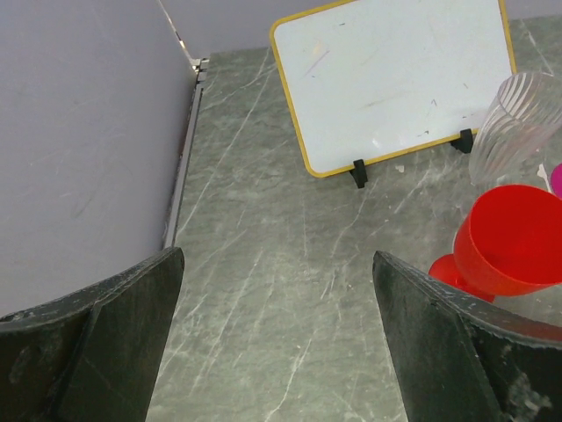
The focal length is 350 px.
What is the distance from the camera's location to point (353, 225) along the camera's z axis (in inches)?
18.18

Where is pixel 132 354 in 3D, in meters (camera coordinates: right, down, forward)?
(-0.047, 0.044, 0.107)

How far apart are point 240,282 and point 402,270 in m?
0.358

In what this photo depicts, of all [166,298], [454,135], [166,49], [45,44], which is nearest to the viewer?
[166,298]

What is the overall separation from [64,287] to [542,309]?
1.698ft

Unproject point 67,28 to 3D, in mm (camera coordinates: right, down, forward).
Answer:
(-226, -196, 361)

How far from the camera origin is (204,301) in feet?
1.494

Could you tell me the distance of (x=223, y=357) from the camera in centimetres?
42.2

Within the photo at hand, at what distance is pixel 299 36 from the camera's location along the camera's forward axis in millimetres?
443

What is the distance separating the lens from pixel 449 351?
0.086m

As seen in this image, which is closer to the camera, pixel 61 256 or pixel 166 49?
pixel 61 256

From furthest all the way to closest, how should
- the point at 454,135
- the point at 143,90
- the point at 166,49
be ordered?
the point at 166,49 → the point at 143,90 → the point at 454,135

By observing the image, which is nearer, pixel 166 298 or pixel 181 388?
pixel 166 298

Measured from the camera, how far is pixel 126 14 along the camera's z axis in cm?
46.1

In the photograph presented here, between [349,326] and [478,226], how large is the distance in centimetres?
18.5

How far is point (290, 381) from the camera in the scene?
1.307ft

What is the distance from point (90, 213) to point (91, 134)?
0.298 ft

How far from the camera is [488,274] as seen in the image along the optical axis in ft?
0.878

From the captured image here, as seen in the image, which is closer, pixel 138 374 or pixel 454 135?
pixel 138 374

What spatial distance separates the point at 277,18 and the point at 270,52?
0.058 metres

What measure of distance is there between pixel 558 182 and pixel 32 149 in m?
0.598

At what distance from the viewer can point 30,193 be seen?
1.025 feet

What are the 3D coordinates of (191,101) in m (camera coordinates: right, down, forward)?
(-0.168, -0.212, 0.651)
